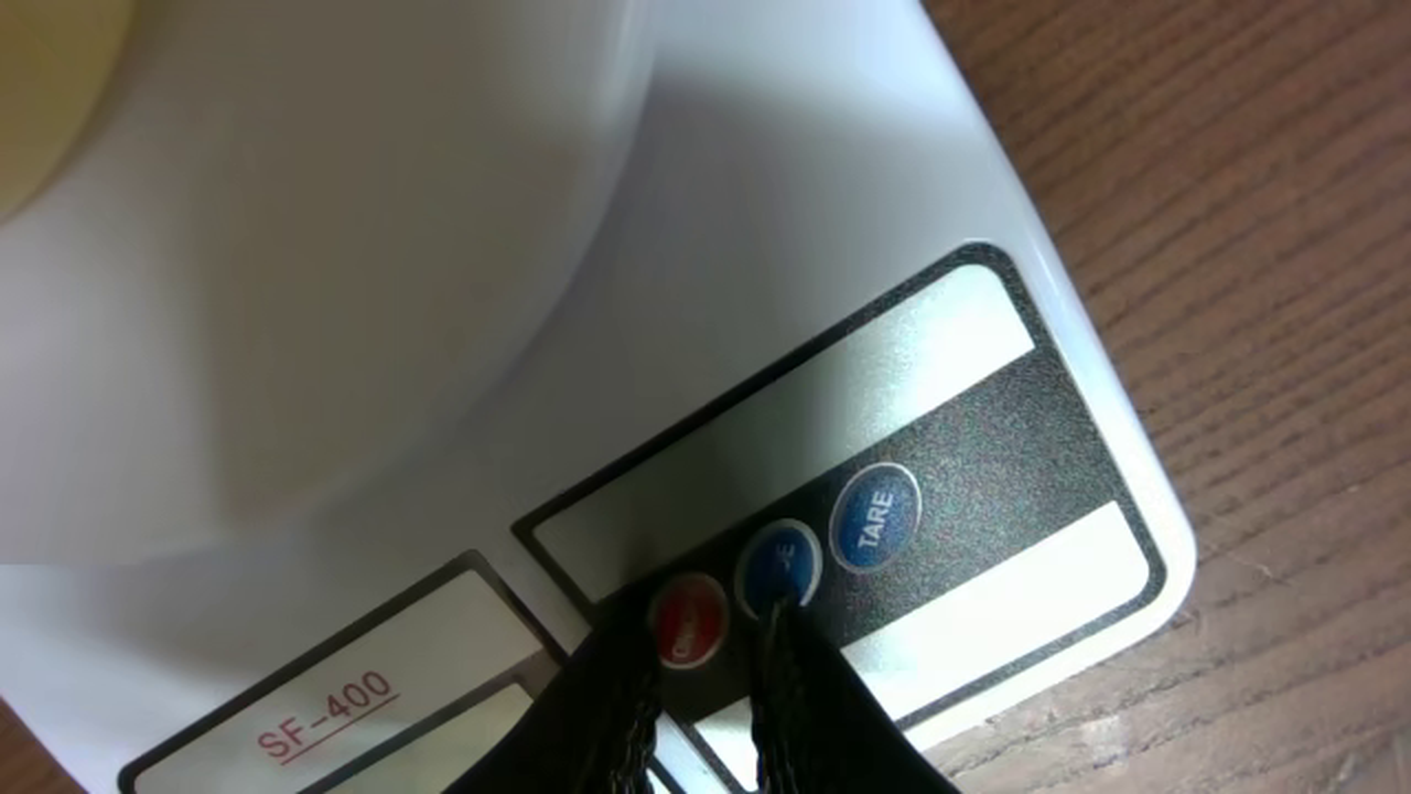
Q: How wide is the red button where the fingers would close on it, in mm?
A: 10 millimetres
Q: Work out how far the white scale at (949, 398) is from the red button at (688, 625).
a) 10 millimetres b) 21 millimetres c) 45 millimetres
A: c) 45 millimetres
